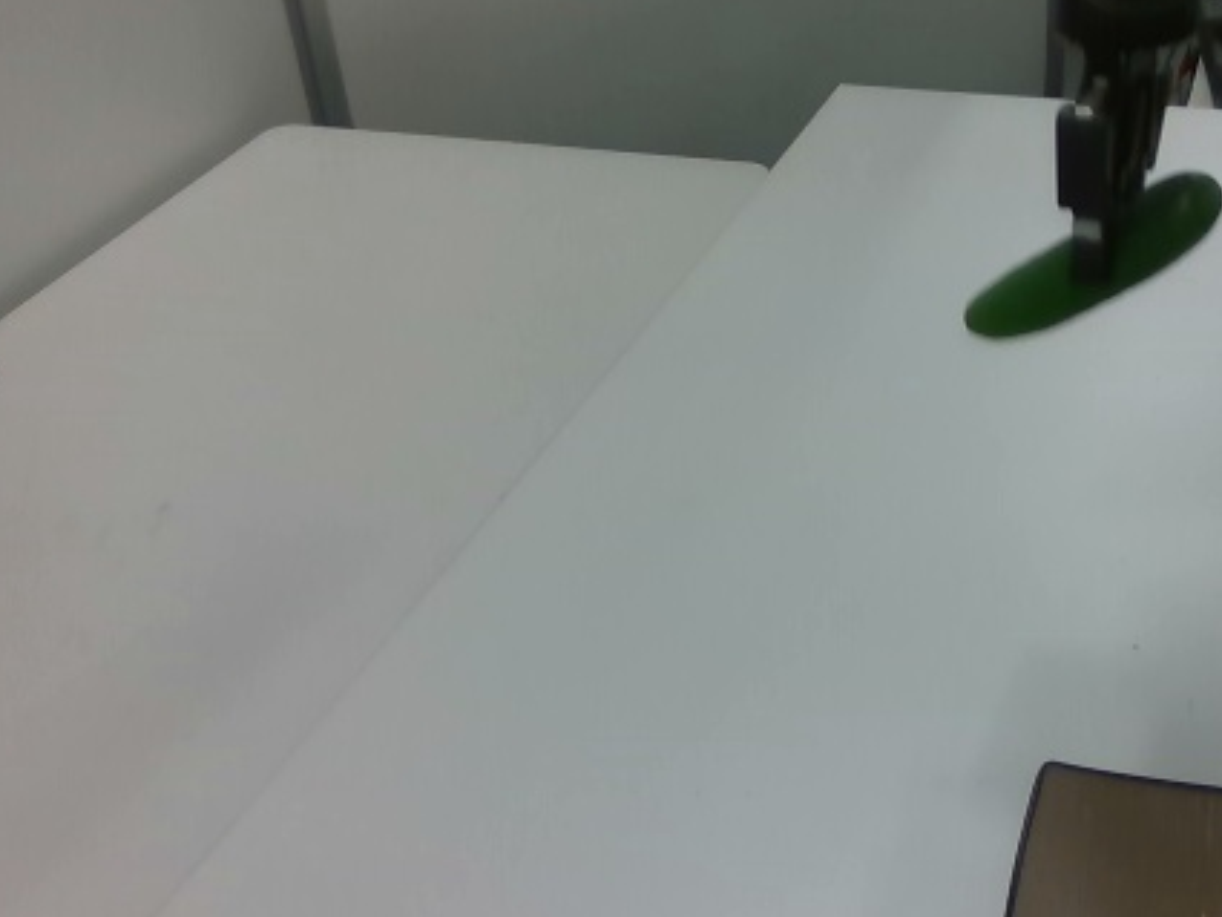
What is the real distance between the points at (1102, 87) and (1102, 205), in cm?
6.1
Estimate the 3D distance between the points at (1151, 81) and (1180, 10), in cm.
5.4
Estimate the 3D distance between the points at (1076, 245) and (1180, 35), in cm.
12.2
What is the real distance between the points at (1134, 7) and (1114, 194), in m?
0.099
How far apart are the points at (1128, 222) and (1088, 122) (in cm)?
11.6
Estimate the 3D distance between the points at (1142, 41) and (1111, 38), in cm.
1.6
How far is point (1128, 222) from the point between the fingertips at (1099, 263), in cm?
3.0
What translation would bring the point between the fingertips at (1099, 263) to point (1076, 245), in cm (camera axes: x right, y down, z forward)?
-1.9, -0.4, -3.3
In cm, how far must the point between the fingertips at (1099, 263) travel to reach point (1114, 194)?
6.0
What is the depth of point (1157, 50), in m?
0.911
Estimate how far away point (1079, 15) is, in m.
0.914
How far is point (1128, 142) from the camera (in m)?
0.939
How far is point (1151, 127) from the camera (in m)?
0.969
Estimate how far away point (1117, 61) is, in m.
0.912
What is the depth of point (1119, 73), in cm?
91.5
